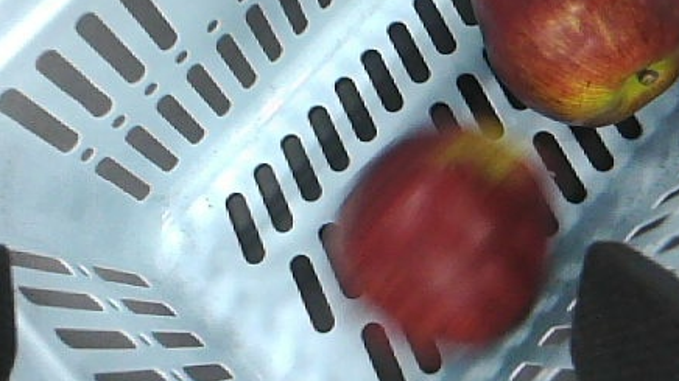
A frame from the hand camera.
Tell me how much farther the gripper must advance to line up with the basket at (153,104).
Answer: 7in more.
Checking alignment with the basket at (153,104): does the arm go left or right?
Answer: Confirmed: left.
